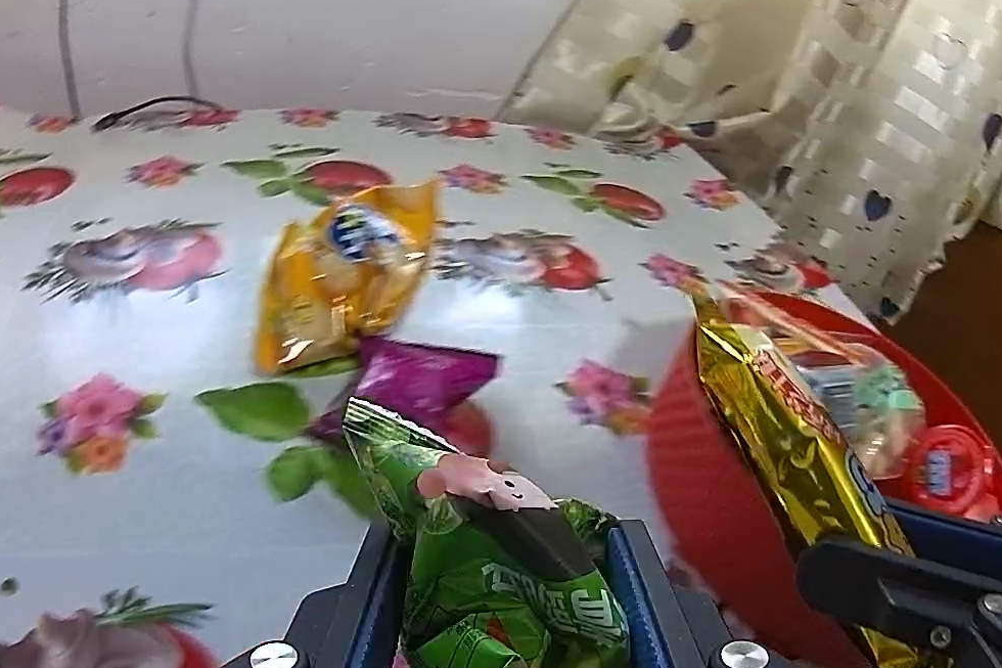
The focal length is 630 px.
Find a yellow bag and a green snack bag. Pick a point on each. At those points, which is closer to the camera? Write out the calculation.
Yellow bag: pixel (342, 275), depth ≈ 27.1 cm
Green snack bag: pixel (505, 613), depth ≈ 9.3 cm
Comparison: 9.3 < 27.1
Closer: green snack bag
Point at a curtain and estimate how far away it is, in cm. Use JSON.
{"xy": [862, 31], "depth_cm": 48.6}
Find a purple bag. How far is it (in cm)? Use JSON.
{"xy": [419, 377], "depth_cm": 24.8}
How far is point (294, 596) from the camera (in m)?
0.198
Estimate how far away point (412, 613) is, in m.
0.099
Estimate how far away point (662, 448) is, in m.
0.270
